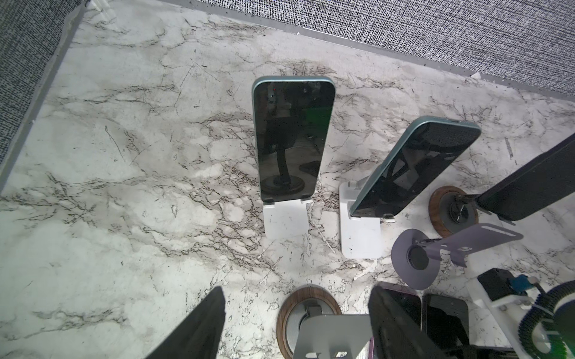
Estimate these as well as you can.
**Question:** Going 0.11m along the direction the fingers point: short of the white stand seen at x=284, y=219 still? True or false?
**Answer:** True.

**Question:** Check: the white stand seen at x=284, y=219 lies to the left of the end effector? True or false?
**Answer:** True.

